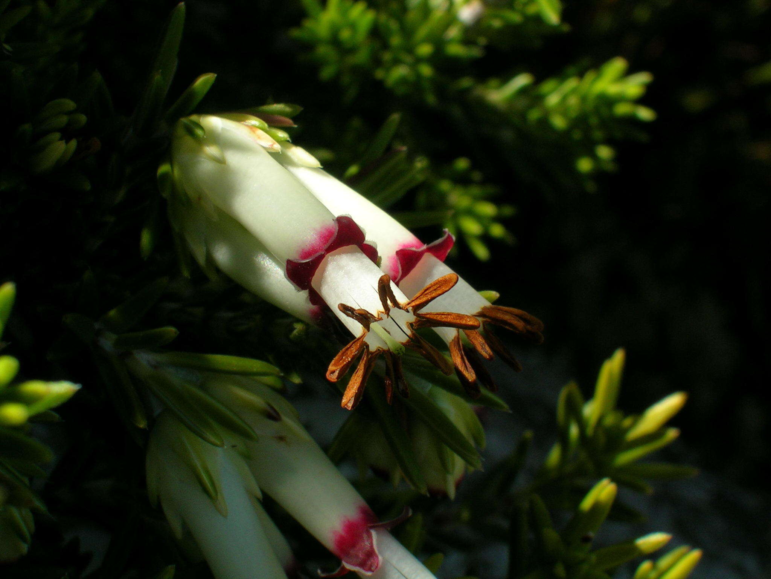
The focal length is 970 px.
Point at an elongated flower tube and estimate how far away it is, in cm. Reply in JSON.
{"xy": [296, 247], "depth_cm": 6.3}
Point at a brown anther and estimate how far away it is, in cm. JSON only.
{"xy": [514, 321], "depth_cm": 6.5}
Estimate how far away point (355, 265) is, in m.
0.063
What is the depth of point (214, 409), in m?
0.066
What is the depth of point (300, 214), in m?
0.064
